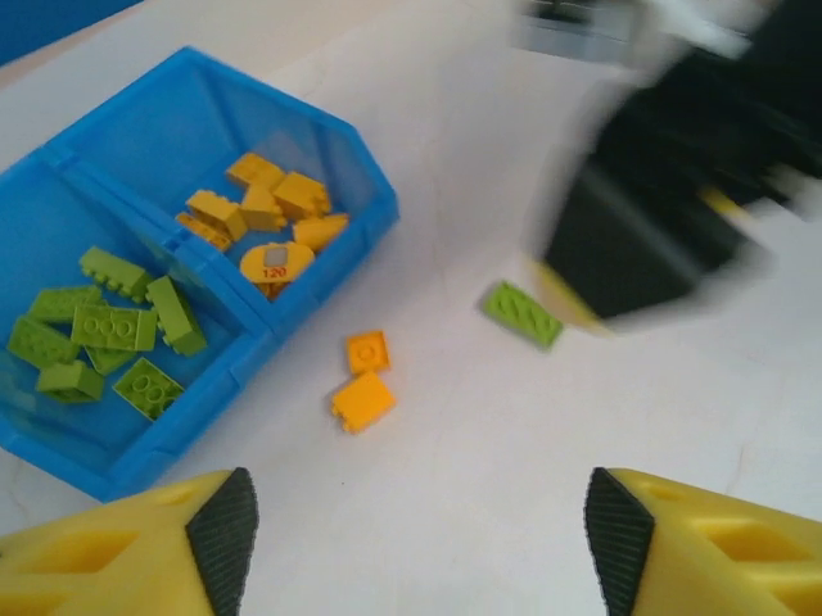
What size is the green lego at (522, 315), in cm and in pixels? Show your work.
True size ≈ 6.8 cm
Edges: (487, 291), (557, 338)
Apparent size = √((557 - 487)² + (338 - 291)²) = 84 px
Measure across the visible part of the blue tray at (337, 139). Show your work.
True size ≈ 25.0 cm
Edges: (32, 153), (261, 365)
Apparent size = √((261 - 32)² + (365 - 153)²) = 312 px
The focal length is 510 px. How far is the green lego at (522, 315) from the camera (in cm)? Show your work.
Distance = focal length × true size / apparent size = 510 × 6.8 / 84 = 41.3 cm
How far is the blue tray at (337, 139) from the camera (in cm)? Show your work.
Distance = focal length × true size / apparent size = 510 × 25.0 / 312 = 40.9 cm
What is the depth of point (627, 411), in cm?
37.4
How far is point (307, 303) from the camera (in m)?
0.393
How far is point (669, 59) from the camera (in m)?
0.146
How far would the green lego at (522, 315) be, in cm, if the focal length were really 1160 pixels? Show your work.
Distance = focal length × true size / apparent size = 1160 × 6.8 / 84 = 93.9 cm
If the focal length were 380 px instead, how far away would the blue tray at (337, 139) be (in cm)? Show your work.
Distance = focal length × true size / apparent size = 380 × 25.0 / 312 = 30.4 cm
